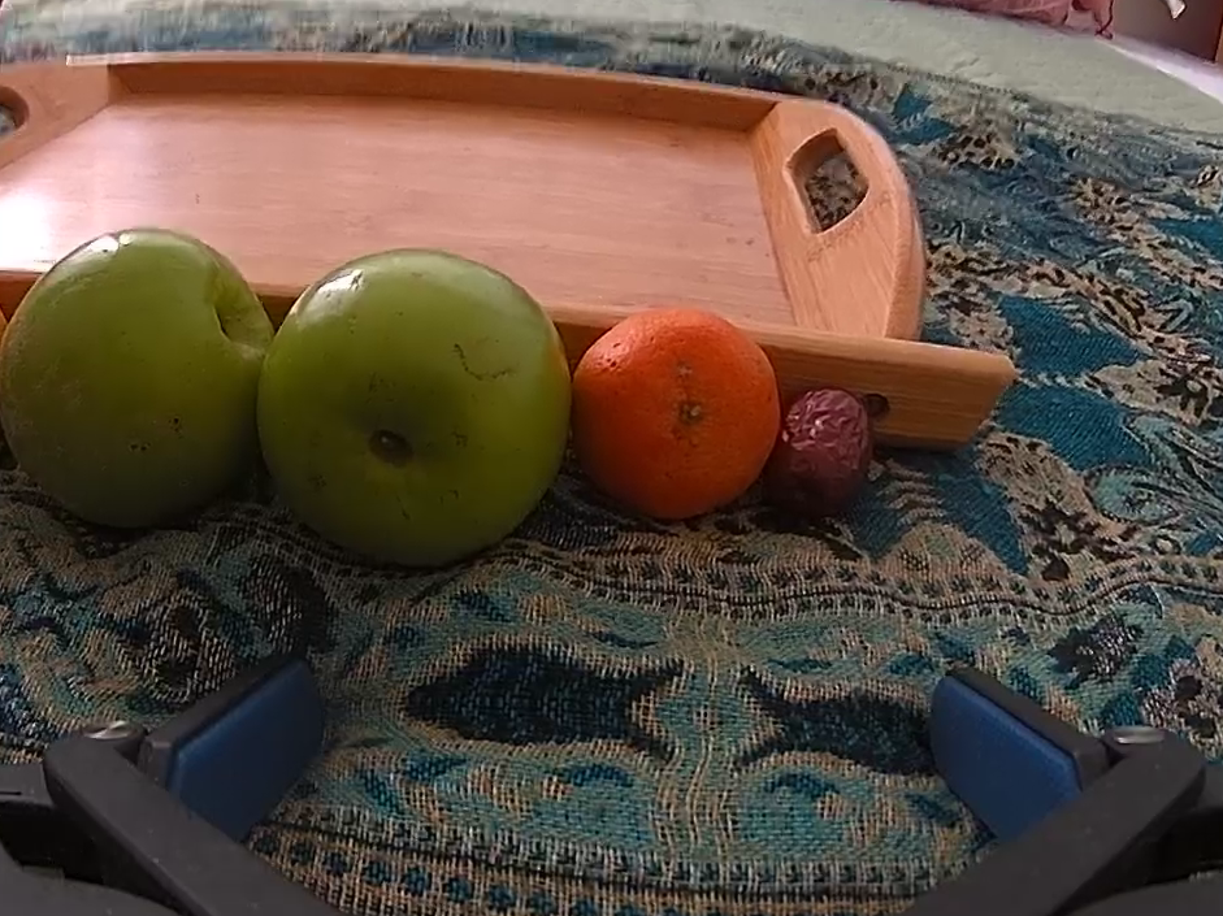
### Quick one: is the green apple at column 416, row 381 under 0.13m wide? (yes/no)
yes

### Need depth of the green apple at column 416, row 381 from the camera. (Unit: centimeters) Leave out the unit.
15.4

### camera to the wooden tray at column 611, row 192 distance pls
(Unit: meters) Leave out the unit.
0.328

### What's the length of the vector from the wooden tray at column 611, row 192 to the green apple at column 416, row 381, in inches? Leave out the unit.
7.6

